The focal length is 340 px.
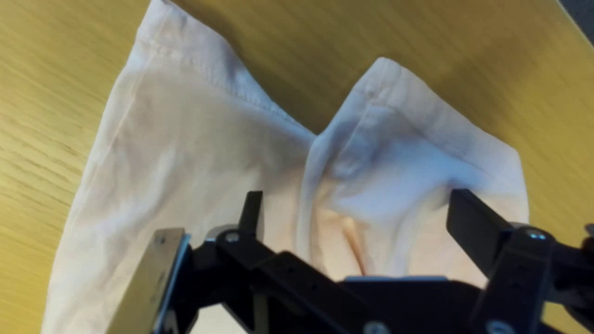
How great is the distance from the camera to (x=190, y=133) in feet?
0.524

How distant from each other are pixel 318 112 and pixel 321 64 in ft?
0.076

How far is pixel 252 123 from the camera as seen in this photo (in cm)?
16.0

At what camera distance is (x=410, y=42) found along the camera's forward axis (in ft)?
0.525

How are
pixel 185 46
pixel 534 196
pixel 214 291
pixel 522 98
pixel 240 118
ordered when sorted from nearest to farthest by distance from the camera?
1. pixel 214 291
2. pixel 185 46
3. pixel 240 118
4. pixel 522 98
5. pixel 534 196

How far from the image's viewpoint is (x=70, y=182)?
0.164 metres

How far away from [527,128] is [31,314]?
295 mm

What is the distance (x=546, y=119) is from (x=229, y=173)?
0.174 metres

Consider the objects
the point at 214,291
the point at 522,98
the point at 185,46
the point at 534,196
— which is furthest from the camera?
the point at 534,196

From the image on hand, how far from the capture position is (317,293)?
8.2 cm

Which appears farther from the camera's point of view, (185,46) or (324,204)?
(324,204)

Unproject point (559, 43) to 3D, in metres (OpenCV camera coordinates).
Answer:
(0.131, -0.062, 0.171)

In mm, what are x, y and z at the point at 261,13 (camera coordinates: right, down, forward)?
(-15, -66, 146)

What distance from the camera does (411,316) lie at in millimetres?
83

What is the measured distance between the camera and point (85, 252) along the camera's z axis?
177 millimetres

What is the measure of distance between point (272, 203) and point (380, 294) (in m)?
0.097

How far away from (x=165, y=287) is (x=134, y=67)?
9.7cm

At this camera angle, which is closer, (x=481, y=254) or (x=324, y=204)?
(x=481, y=254)

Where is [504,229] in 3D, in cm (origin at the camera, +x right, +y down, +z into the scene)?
(7.6, 2.3, 12.5)

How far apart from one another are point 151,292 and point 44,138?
11.0 centimetres

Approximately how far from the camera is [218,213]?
0.589 ft

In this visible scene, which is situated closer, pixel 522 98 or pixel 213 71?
pixel 213 71

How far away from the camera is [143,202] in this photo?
17.0 centimetres
